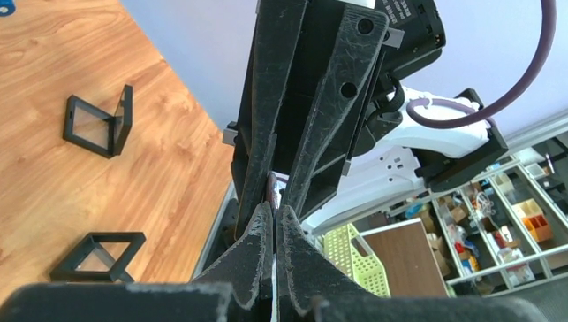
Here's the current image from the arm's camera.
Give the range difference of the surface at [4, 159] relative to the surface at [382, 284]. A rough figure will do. -27 in
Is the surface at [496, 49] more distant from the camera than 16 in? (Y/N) Y
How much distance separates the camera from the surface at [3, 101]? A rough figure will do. 16 in
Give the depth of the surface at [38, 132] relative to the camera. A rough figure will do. 17 in
